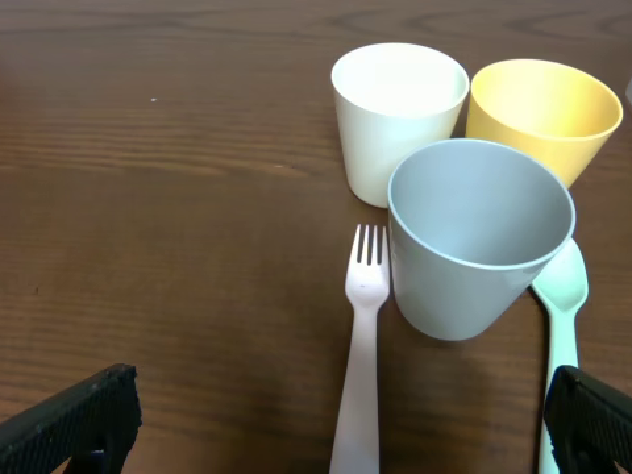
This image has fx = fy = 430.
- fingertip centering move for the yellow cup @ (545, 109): 127 mm right, then 28 mm up
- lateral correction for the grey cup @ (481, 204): Right
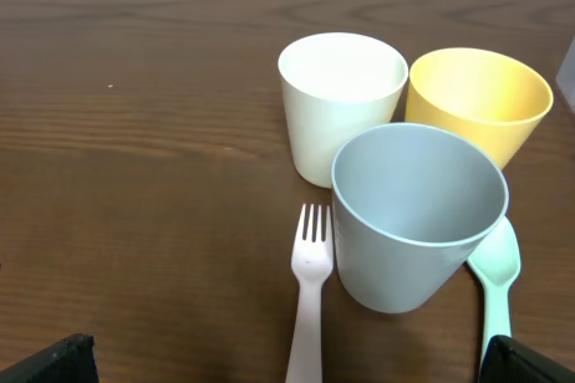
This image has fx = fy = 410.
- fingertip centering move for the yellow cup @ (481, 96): 127 mm right, then 27 mm up
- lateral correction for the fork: Right
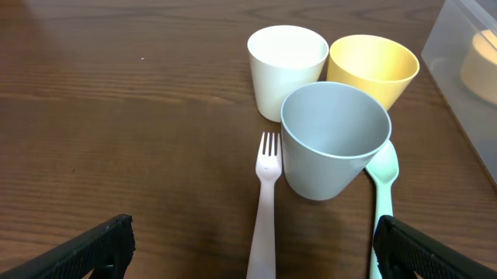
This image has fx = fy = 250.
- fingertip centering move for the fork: 9 mm right, then 93 mm down
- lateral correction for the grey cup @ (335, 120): Right
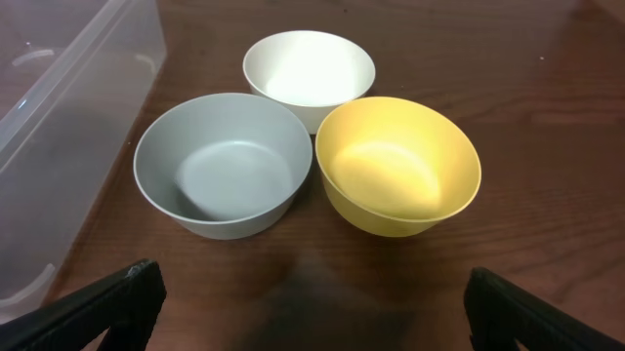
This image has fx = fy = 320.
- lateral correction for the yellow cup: Right
